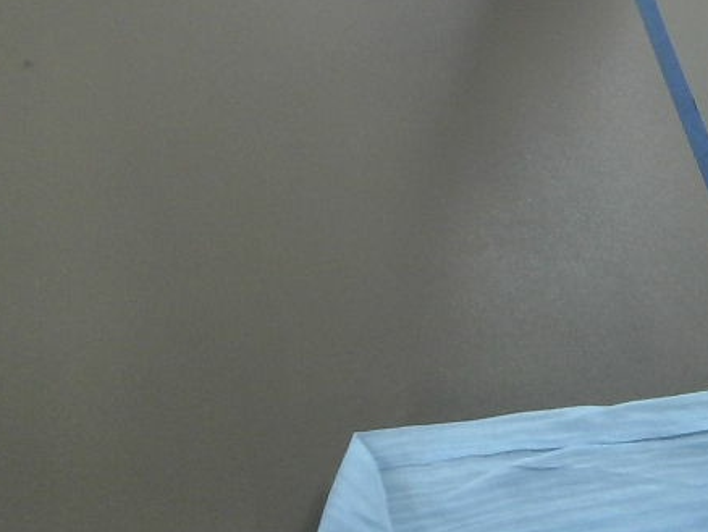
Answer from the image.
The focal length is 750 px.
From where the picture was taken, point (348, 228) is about 291 millimeters away.
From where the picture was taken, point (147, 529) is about 243 millimeters away.
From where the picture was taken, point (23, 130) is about 303 millimeters away.
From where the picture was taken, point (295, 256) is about 285 millimeters away.
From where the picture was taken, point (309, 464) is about 253 millimeters away.
